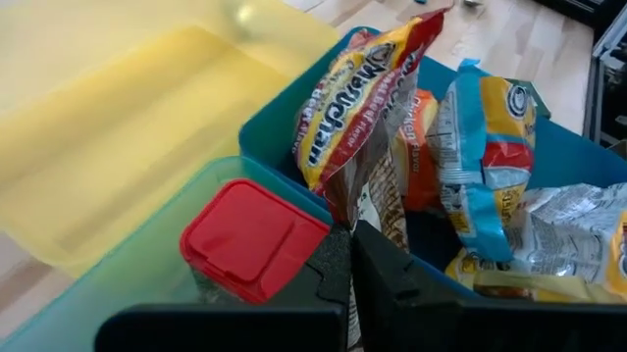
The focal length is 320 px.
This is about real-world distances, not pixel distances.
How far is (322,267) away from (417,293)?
0.072ft

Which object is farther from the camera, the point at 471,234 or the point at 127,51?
the point at 127,51

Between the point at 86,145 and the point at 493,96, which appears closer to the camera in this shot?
the point at 493,96

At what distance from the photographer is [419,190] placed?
0.240 meters

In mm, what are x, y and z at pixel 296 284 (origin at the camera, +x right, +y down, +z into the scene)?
(-3, 22, 65)

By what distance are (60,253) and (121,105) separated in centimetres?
12.8

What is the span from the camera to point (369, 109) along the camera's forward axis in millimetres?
179

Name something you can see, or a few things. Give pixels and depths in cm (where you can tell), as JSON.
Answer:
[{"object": "red-lidded jar", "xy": [253, 238], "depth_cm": 13.4}, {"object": "red-and-yellow noodle packet", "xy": [365, 98], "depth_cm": 18.3}, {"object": "green bin", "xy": [128, 284]}]

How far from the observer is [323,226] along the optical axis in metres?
0.146

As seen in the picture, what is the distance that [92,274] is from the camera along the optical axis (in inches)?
5.26

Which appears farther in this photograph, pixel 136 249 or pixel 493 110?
pixel 493 110

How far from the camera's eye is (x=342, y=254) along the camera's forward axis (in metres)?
0.080

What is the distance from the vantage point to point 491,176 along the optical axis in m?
0.186

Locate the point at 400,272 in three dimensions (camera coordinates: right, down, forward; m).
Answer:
(0.019, 0.021, 0.069)

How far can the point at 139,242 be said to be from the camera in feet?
0.487

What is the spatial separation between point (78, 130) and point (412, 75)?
0.249 metres

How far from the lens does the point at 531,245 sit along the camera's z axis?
0.194m

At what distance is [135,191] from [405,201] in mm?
199
